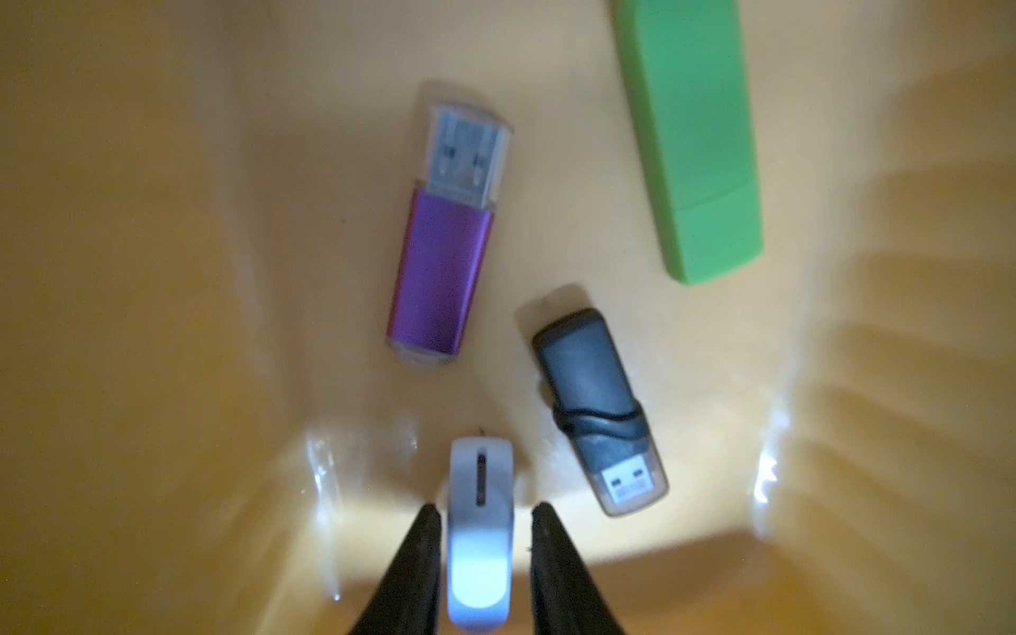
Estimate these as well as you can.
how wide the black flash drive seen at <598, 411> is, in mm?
20 millimeters
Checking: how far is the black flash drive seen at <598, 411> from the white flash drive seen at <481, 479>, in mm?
33 millimeters
